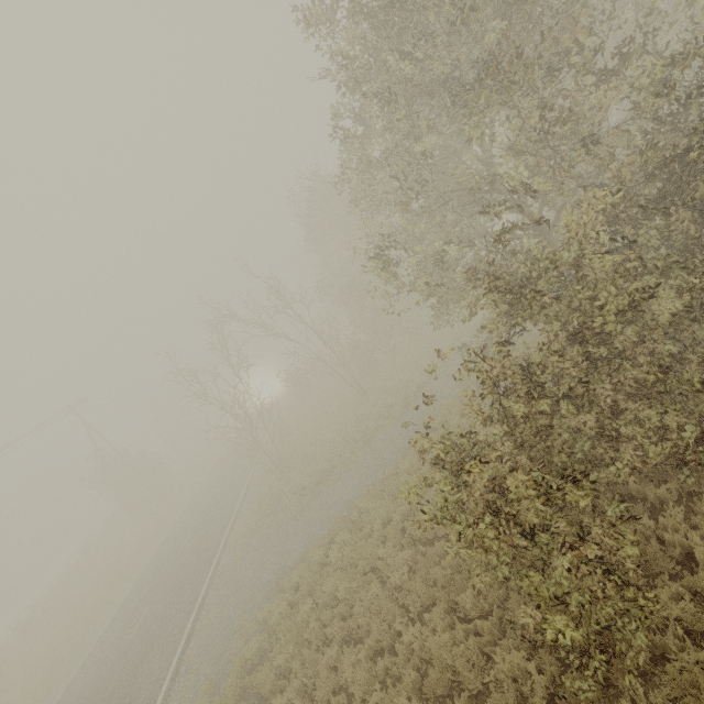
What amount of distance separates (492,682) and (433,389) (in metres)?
12.5

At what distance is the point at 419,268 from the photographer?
34.1 ft

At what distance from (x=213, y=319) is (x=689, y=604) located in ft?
69.8

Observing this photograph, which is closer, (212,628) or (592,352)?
(592,352)

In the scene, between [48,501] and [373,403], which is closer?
[373,403]

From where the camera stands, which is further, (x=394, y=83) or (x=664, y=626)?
(x=394, y=83)

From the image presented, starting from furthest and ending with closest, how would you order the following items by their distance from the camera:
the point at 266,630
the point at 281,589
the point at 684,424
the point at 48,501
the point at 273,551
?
the point at 48,501, the point at 273,551, the point at 281,589, the point at 266,630, the point at 684,424

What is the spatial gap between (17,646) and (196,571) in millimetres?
20844

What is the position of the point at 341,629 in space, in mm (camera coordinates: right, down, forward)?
(-258, 6861, 8695)

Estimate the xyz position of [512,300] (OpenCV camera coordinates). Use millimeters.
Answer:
(3126, -999, 6875)

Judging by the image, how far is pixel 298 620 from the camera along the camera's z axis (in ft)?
30.0

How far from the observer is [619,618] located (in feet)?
14.5

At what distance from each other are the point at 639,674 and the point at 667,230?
302 inches

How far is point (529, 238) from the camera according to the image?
7367 millimetres

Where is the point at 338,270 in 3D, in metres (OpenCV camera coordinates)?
(-1.09, -6.51, 27.97)

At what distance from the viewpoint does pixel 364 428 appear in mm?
17922

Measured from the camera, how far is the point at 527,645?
599 centimetres

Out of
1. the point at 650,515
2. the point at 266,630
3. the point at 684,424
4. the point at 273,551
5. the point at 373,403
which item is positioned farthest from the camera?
the point at 373,403

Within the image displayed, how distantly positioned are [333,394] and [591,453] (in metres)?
22.5

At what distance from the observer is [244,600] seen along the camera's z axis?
12172 millimetres

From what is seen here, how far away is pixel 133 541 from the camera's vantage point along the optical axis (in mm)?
28078

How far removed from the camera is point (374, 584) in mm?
9109

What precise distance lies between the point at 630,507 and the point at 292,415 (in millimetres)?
25745
